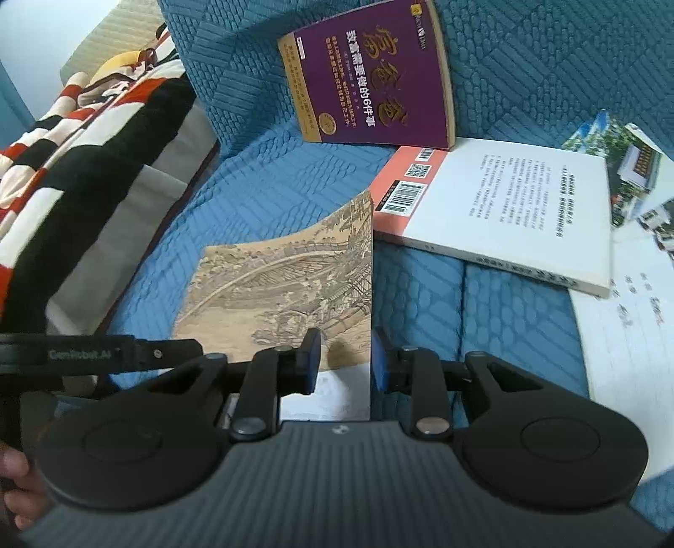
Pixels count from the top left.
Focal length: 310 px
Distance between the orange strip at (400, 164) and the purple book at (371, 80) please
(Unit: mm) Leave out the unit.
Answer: 99
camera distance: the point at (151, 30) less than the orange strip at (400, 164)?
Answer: No
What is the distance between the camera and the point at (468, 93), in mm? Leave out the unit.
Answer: 255
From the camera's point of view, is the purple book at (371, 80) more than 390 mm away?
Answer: No
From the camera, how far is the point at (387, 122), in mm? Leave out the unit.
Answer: 306
